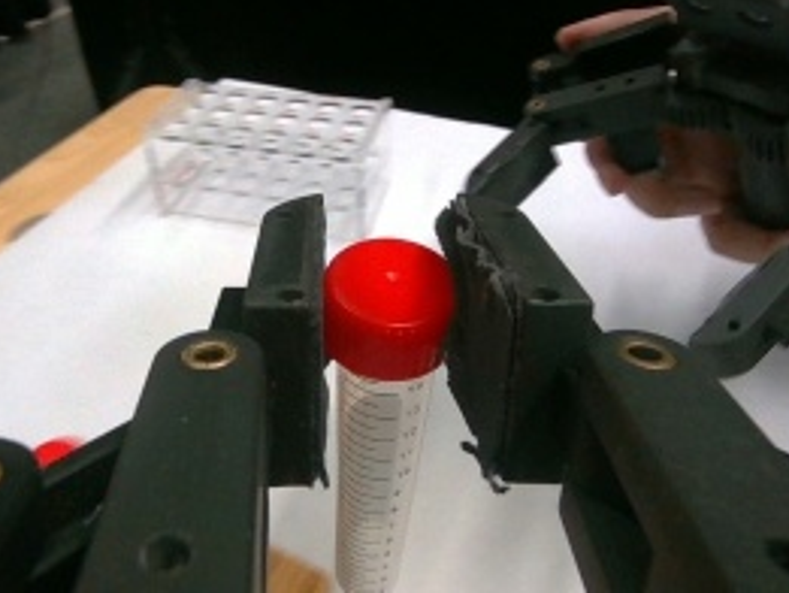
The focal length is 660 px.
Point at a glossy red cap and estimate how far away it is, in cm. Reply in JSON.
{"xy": [391, 294], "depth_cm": 9.2}
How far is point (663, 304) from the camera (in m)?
0.394
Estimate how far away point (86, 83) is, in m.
2.099
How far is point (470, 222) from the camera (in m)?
0.094
